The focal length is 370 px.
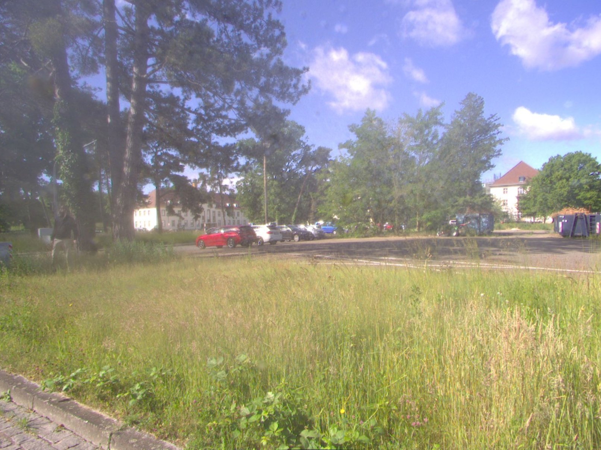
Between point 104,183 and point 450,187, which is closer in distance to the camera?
point 450,187

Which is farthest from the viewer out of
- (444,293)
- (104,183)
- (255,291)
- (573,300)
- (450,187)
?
(104,183)

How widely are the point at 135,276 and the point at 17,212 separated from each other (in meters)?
37.9

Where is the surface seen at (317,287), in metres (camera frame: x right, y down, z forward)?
(0.30, 1.02, 6.27)

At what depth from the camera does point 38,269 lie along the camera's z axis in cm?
983

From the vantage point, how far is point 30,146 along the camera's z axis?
1400 inches

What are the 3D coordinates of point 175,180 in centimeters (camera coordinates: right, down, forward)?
(-1364, -461, 4104)

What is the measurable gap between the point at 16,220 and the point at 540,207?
7830cm

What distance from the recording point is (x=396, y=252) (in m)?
14.7

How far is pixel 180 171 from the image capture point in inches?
1714

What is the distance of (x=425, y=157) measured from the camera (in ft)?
98.0

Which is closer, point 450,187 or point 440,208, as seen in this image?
point 440,208

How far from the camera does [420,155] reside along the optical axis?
29517mm

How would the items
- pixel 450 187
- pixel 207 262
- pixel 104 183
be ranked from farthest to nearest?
pixel 104 183 > pixel 450 187 > pixel 207 262

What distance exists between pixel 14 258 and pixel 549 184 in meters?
75.1

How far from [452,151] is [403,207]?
19.6 ft

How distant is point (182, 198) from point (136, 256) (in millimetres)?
30243

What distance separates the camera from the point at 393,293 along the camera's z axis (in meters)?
5.40

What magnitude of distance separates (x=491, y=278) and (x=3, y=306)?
24.4 ft

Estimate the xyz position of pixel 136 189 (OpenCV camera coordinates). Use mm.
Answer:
(-6116, -1287, 14140)

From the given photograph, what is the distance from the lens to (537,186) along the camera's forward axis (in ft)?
219

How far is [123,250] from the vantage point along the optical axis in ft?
35.5

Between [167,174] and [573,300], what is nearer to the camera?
[573,300]
